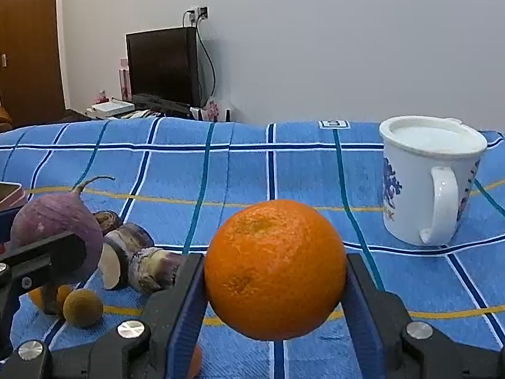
Q: If this photo were turned upside down, which would then appear lower in it: the white mug or the large orange @ [275, 258]?
A: the white mug
Q: If you scanned the image starting at its right edge, which would you reach last, the large orange @ [275, 258] or the white mug?
A: the large orange
Q: Which half of the picture would contain the white mug, left or right, after a flip that keeps the top and bottom edges where they are?
A: left
Q: If one were laid flat on top of the other, which could completely hide the other from above, the large orange @ [275, 258] or the white mug?
A: the white mug
Q: From one position equally far from both, which of the white mug or the large orange @ [275, 258] would only fit entirely in the frame at a wider zoom?
A: the white mug
Q: Which would a lidar pulse from the camera bounce back from later: the large orange @ [275, 258] or the white mug?
A: the white mug
